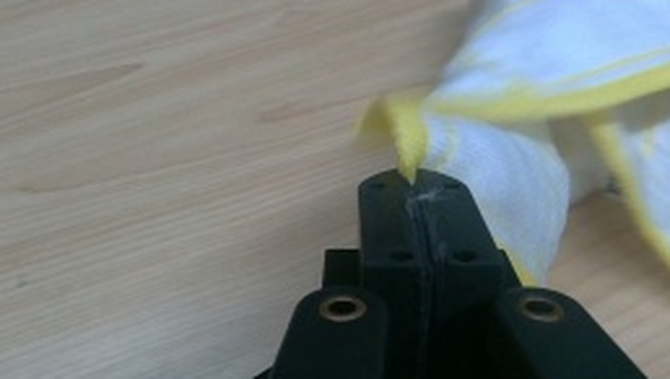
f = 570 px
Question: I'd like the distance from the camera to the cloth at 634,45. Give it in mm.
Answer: 166 millimetres.

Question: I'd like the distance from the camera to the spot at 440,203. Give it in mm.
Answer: 96 millimetres.

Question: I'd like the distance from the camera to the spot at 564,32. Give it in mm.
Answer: 168 millimetres.

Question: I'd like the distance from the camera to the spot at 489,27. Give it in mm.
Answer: 177 millimetres.

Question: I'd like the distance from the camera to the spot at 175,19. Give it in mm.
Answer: 274 millimetres.

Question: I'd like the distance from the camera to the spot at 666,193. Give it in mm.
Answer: 186 millimetres.

